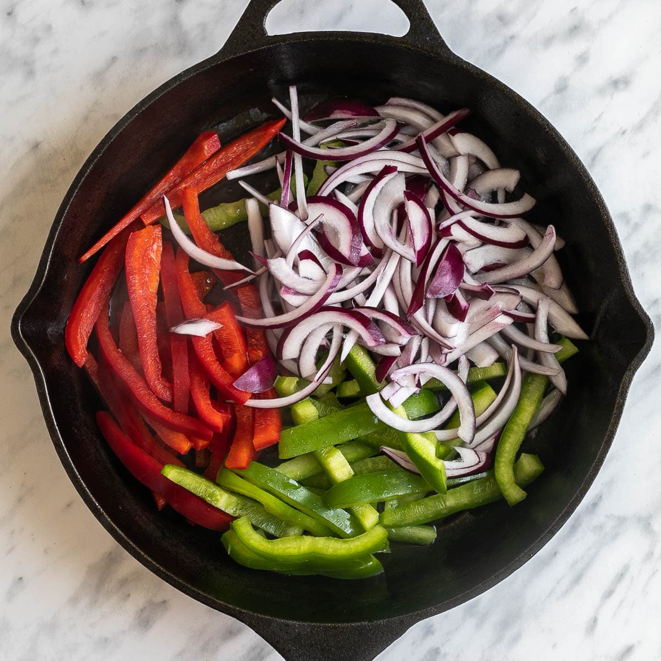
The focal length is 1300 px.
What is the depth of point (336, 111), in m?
0.706
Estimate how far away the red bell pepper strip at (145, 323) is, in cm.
67.7
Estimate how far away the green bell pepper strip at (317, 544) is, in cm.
66.9
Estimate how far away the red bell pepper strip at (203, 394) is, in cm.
67.7
